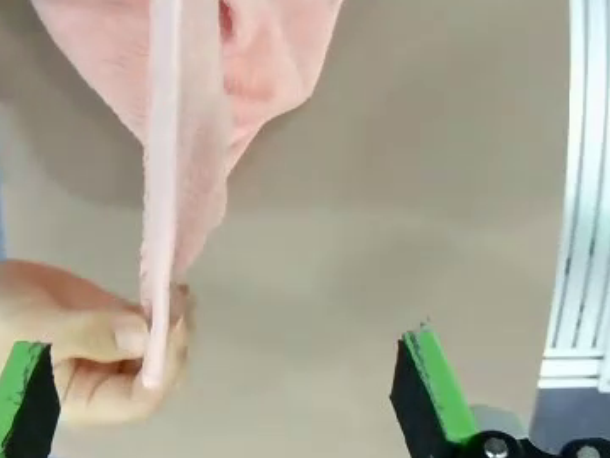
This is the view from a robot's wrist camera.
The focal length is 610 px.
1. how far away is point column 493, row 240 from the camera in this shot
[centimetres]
Around 59 centimetres
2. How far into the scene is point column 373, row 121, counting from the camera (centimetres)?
Around 56 centimetres
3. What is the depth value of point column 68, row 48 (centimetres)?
Around 51 centimetres
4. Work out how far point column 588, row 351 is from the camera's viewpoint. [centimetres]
Around 77 centimetres
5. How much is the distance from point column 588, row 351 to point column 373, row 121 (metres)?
Around 0.47 metres
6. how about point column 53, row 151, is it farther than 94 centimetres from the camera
No
